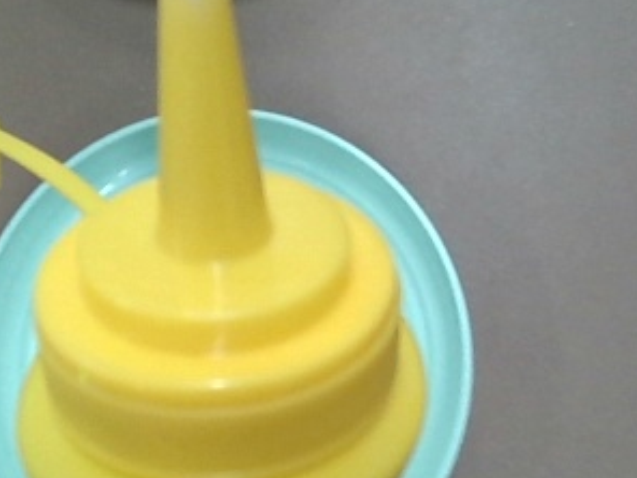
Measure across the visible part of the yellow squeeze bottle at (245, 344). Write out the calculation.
Physical size ≈ 4.3 cm
Endpoints: (20, 438), (396, 282)
Apparent size = √((396 - 20)² + (438 - 282)²) = 407 px
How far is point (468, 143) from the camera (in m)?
0.35
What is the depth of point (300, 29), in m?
0.36
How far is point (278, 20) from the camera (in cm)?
36.2
